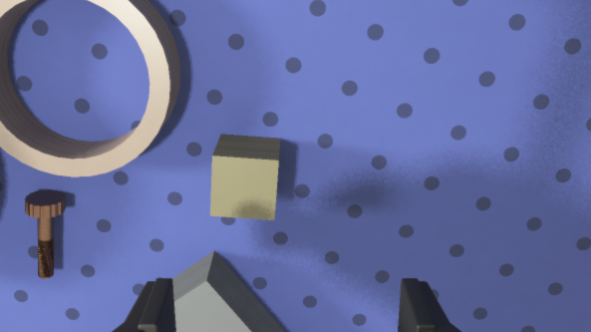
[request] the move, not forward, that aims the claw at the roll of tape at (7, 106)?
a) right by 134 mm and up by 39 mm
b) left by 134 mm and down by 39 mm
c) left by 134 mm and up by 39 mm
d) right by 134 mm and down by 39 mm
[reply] c)
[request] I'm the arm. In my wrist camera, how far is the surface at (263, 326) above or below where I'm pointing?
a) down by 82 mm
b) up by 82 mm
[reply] a)
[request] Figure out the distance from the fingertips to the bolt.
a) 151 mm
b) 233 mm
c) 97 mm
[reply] a)
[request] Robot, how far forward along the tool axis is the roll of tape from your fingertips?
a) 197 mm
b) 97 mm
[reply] b)
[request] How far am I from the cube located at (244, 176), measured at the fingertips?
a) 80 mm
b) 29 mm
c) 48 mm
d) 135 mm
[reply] a)
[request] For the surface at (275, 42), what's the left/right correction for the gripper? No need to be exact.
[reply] Left by 6 mm.
